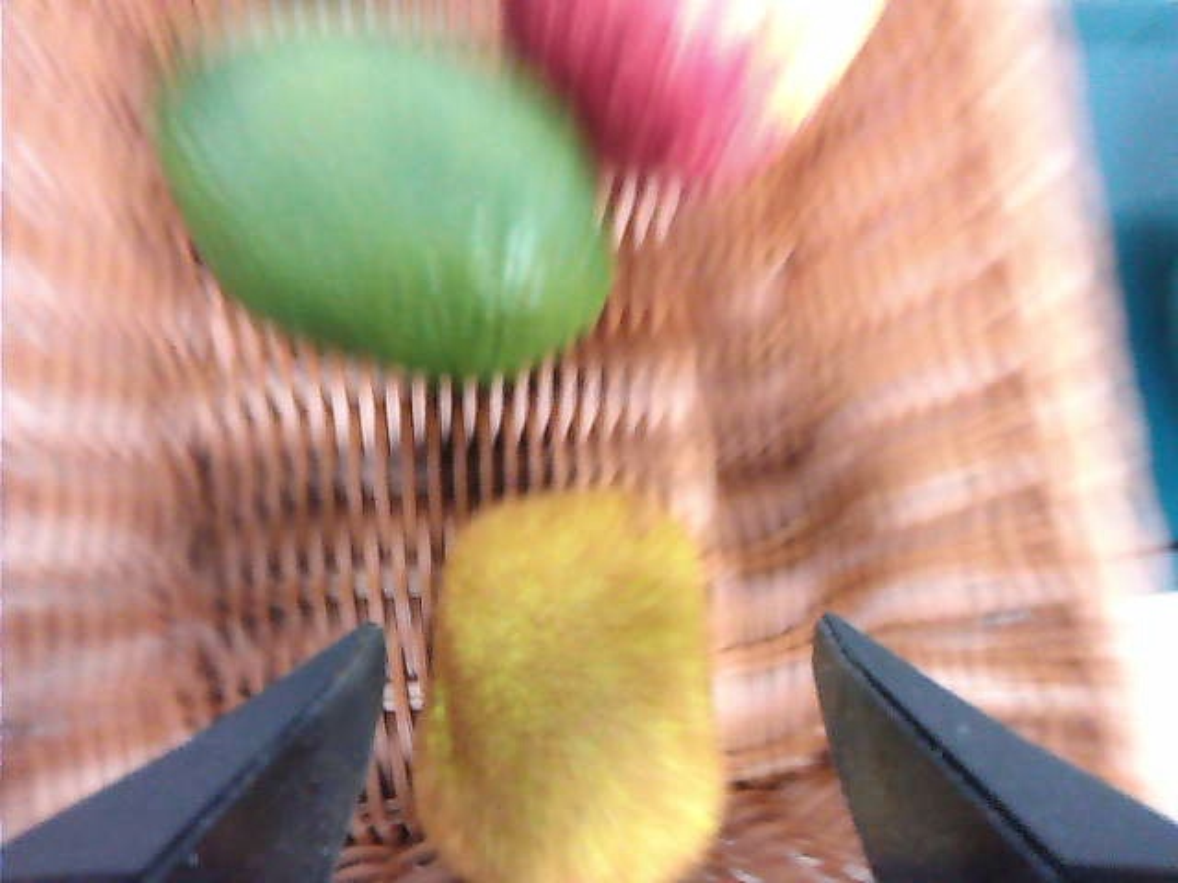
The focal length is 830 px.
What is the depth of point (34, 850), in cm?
7.0
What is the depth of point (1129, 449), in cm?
21.4
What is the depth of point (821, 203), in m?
0.188
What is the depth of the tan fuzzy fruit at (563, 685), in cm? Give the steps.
Real size ≈ 5.0 cm
Edges: (431, 685), (711, 685)
Size in pixels = 711 - 431 = 280 px
Distance from the camera = focal length * real size / size in pixels = 830 * 5.0 / 280 = 14.8 cm
